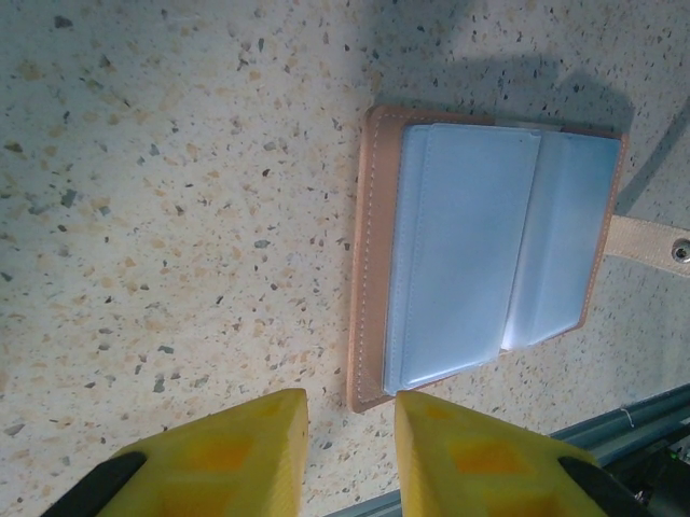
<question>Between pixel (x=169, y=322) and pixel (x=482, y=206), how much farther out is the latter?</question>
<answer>~3.9 cm</answer>
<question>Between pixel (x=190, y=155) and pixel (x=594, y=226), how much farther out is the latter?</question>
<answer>~9.8 cm</answer>
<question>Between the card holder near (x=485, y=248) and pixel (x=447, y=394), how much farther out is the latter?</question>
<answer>~3.2 cm</answer>
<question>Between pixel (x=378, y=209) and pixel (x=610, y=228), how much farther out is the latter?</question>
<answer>~9.2 cm</answer>
